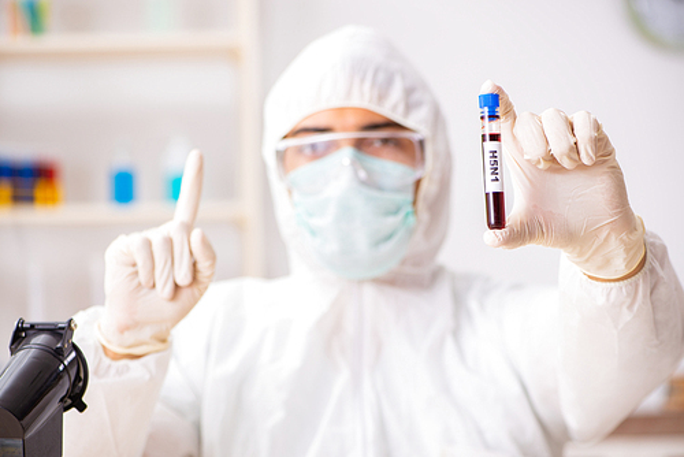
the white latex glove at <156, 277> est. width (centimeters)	9.0
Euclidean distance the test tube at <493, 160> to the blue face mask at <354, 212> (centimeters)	25.5
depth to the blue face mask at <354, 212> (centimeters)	86.7
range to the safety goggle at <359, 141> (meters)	0.894
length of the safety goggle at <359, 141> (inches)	6.2
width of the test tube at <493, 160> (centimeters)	1.5
